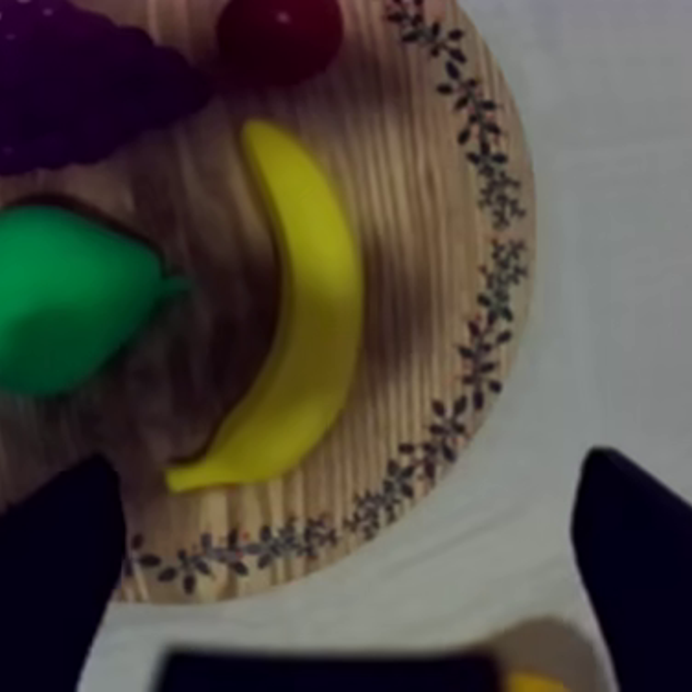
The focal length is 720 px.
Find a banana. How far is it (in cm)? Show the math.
Location: (282, 418)
Edges: (247, 483), (318, 165)
Size in pixels = √((318 - 247)² + (483 - 165)²) = 326 px
True size ≈ 12.2 cm
Depth = focal length × true size / size in pixels = 720 × 12.2 / 326 = 26.9 cm
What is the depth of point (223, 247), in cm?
27.1
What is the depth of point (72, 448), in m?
0.258
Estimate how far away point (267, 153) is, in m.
0.248
